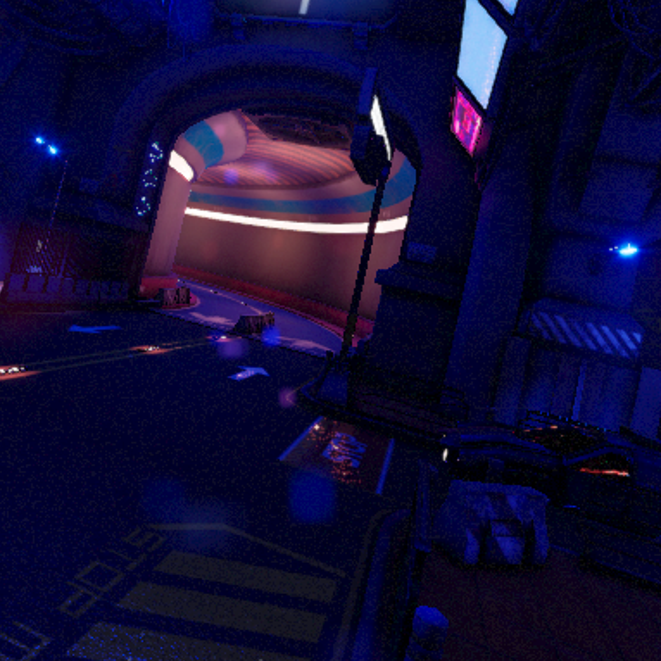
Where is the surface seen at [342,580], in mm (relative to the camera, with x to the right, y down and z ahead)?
(68, 2793, 6947)

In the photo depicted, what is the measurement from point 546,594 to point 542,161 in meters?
15.5

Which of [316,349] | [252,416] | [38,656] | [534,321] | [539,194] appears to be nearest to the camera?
[38,656]

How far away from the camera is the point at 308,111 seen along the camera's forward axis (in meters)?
25.8

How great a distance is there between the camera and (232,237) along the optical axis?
62.2 metres

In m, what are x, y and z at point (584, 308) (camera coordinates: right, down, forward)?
(7.31, -0.84, 17.65)

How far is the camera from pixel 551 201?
17766 millimetres

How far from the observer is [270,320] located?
101 feet

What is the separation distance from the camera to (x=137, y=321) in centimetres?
2179

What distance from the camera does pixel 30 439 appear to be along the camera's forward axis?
8.07 metres

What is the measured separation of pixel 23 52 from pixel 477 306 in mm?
19330

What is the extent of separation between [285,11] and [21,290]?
47.6 feet

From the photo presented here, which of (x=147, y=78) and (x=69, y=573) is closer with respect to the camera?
(x=69, y=573)

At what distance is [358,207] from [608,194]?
28.4 m

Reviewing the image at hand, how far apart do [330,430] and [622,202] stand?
35.4 ft

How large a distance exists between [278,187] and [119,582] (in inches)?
1967

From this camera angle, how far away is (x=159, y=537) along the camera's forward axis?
6.58 metres

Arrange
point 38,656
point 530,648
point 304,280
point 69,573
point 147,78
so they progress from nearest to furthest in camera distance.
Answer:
point 38,656 → point 69,573 → point 530,648 → point 147,78 → point 304,280

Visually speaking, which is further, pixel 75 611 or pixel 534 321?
pixel 534 321

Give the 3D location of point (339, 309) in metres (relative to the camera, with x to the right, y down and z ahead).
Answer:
(0.46, -1.90, 44.75)

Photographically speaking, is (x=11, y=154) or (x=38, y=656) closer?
(x=38, y=656)

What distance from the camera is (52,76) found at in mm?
21326

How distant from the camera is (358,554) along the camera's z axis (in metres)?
7.70
